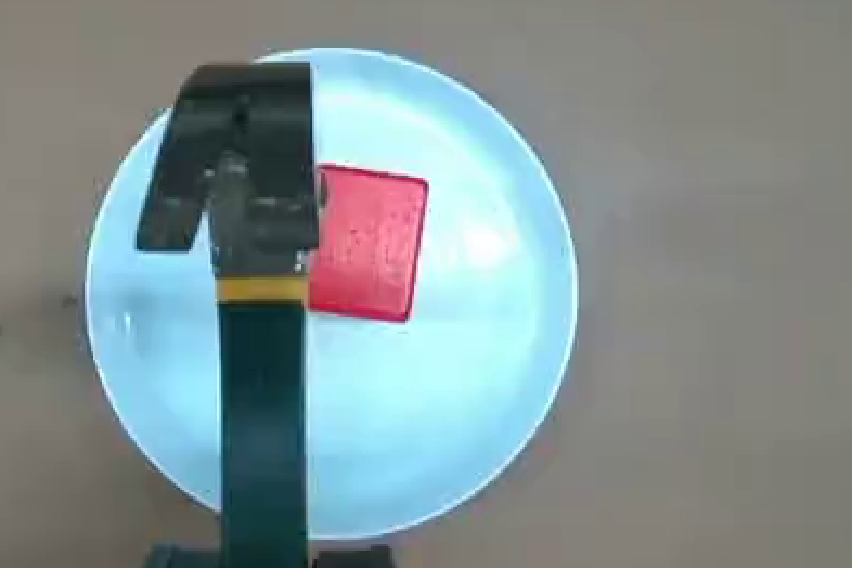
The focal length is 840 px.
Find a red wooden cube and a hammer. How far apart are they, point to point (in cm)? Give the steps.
Red wooden cube: pixel (371, 243), depth ≈ 28.4 cm
Hammer: pixel (261, 380), depth ≈ 12.2 cm
Gap across the image ≈ 4.3 cm
Depth gap = 28.4 - 12.2 = 16.2 cm
Straight-line distance = sqrt(gap across the image^2 + depth gap^2) = sqrt(4.3^2 + 16.2^2) = 16.8 cm
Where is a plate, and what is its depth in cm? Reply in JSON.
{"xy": [473, 380], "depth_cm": 32.9}
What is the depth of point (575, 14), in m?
0.326
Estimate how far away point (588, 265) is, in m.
0.332
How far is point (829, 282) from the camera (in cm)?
33.4
